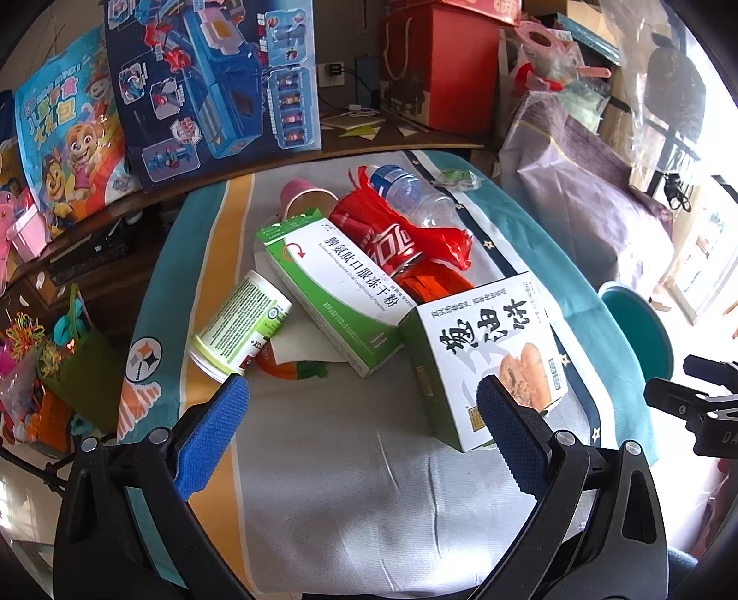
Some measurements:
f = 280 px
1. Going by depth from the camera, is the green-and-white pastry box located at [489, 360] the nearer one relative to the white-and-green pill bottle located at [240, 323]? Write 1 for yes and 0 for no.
1
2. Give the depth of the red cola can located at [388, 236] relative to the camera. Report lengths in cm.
Approximately 26.3 centimetres.
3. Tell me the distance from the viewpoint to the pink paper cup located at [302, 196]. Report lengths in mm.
320 millimetres.
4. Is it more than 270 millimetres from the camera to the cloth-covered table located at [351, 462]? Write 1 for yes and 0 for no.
0
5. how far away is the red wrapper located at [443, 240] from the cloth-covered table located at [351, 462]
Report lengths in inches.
roughly 8.2 inches
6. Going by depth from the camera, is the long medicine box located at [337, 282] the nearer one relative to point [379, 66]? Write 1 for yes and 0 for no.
1
